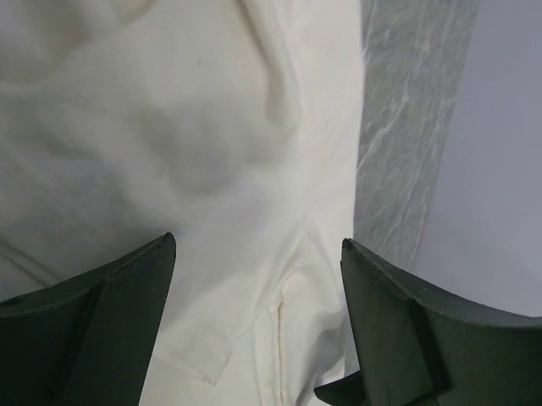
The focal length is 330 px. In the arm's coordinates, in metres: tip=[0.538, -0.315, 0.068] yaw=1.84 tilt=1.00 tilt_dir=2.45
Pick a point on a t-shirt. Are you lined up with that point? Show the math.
T-shirt: pixel (196, 144)
Spot straight below the gripper: (195, 219)
Gap right in the image ≈ 0.003 m
Gap up in the image ≈ 0.040 m
Image right, in the arm's axes = (cos(yaw), sin(yaw)) = (cos(1.84), sin(1.84)) = (-0.266, 0.964)
Image up, in the arm's axes = (-sin(yaw), cos(yaw)) = (-0.964, -0.266)
Move = gap right · image right + gap up · image up = 0.003 · (-0.266, 0.964) + 0.040 · (-0.964, -0.266) = (-0.039, -0.008) m
Goal = tip + move = (0.538, -0.315) + (-0.039, -0.008) = (0.499, -0.323) m
Distance to move = √((-0.039)² + (-0.008)²) = 0.040 m
Lined up (within 0.02 m)? 0.040 ≥ 0.02, so no
